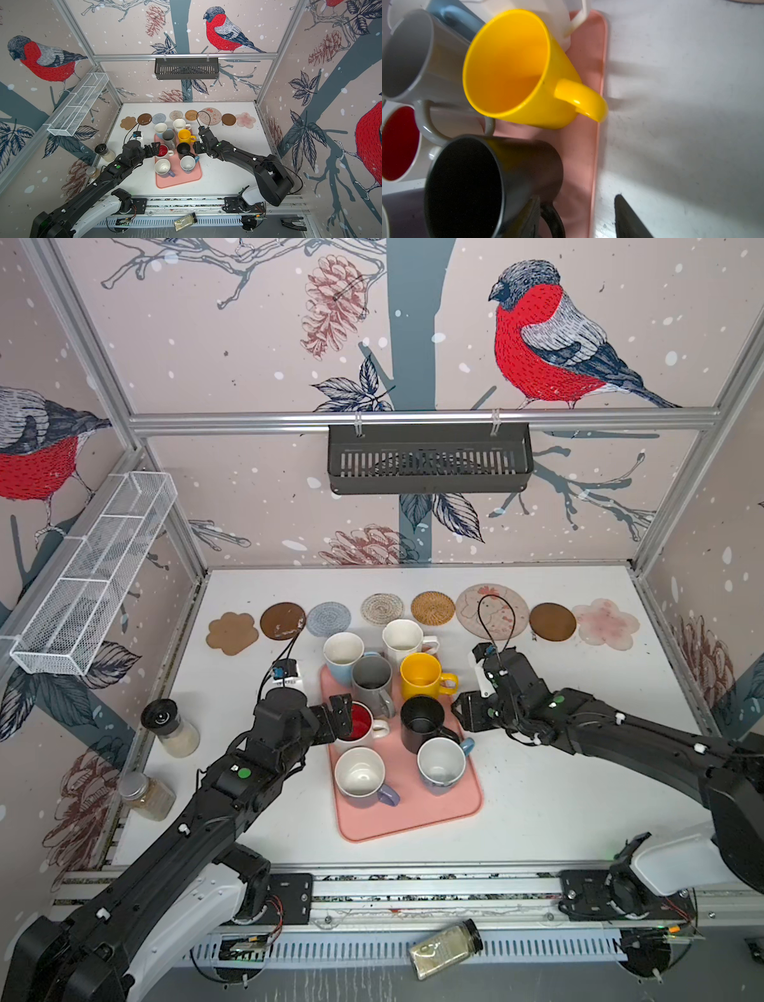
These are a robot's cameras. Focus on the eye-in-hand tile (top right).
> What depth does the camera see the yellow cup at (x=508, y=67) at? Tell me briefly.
The yellow cup at (x=508, y=67) sits about 14.7 cm away.
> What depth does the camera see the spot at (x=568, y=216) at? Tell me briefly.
The spot at (x=568, y=216) sits about 17.2 cm away.
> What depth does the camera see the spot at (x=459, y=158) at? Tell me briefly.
The spot at (x=459, y=158) sits about 12.7 cm away.
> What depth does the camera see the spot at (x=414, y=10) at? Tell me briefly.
The spot at (x=414, y=10) sits about 13.4 cm away.
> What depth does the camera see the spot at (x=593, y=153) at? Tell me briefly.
The spot at (x=593, y=153) sits about 17.2 cm away.
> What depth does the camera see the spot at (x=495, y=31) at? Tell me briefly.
The spot at (x=495, y=31) sits about 12.5 cm away.
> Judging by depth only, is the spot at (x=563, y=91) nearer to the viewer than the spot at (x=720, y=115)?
yes
